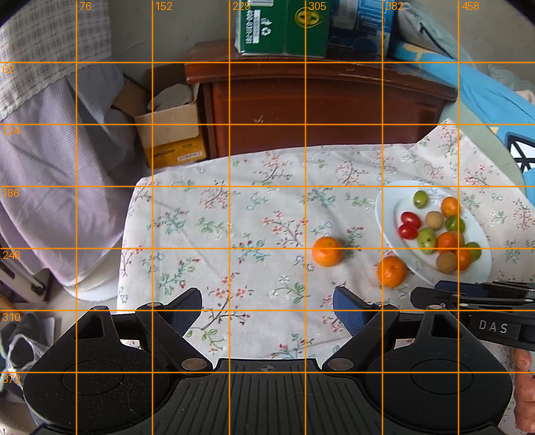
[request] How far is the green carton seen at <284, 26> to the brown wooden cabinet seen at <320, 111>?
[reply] 5.8 in
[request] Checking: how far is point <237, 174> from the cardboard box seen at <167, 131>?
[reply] 7.9 in
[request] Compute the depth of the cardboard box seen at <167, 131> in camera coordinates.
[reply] 16.9 in
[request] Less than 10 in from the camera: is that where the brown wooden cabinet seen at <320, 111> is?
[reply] no
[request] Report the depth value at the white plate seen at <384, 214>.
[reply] 11.9 in
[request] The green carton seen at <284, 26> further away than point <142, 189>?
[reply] no
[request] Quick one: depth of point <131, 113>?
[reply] 15.8 in
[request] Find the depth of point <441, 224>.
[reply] 11.1 in
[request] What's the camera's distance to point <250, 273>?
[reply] 10.2 in
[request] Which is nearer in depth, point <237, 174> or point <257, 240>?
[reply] point <257, 240>
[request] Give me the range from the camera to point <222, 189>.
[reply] 13.5 in
